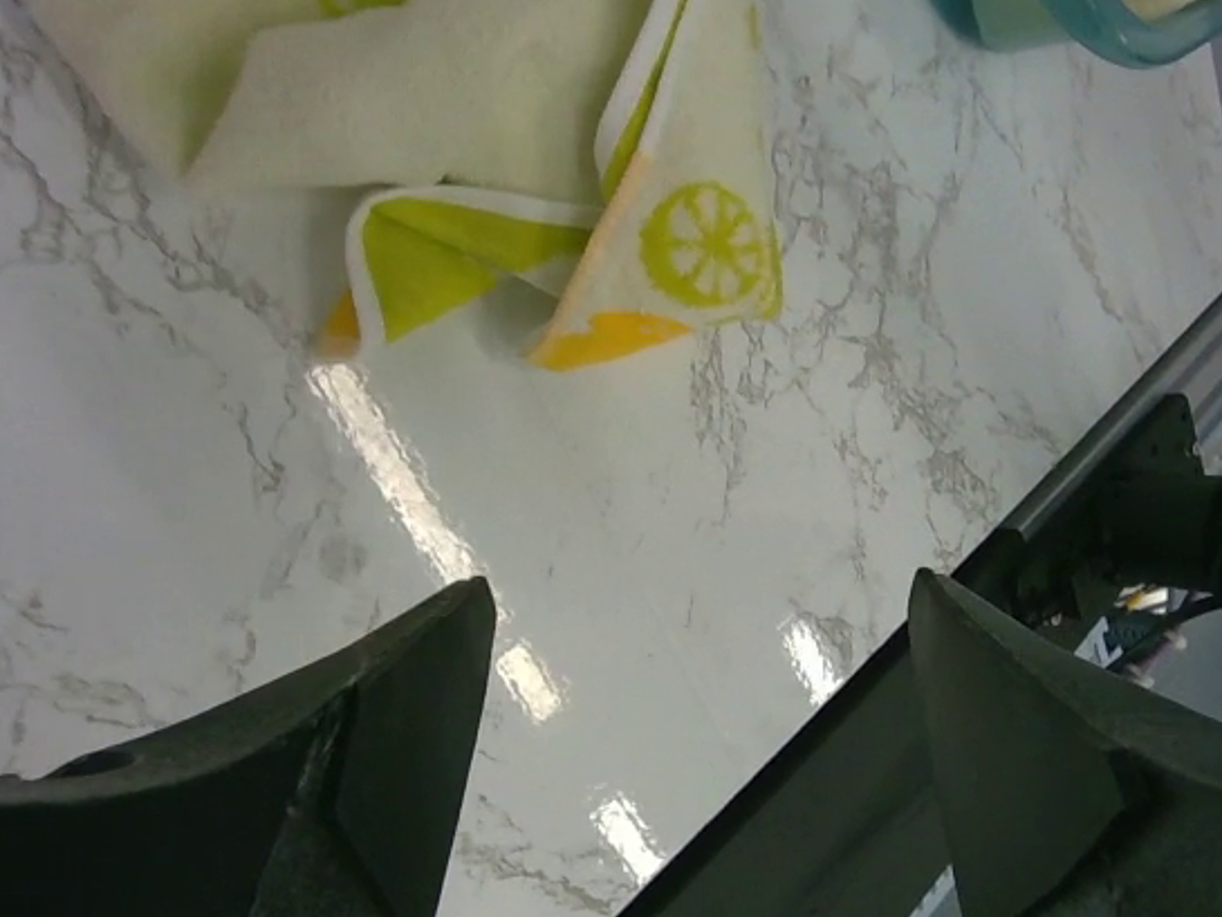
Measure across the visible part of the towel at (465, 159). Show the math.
Real size ≈ 15.8 cm
Edge pixels: (151, 159), (767, 159)
Apparent size = 767 - 151 = 616 px
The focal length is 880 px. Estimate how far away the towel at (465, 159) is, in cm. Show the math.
Distance = focal length * real size / apparent size = 880 * 15.8 / 616 = 22.6 cm
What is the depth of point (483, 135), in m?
0.230
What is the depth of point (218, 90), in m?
0.217
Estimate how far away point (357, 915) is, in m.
0.094
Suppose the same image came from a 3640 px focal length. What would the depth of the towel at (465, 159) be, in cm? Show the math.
Distance = focal length * real size / apparent size = 3640 * 15.8 / 616 = 93.4 cm
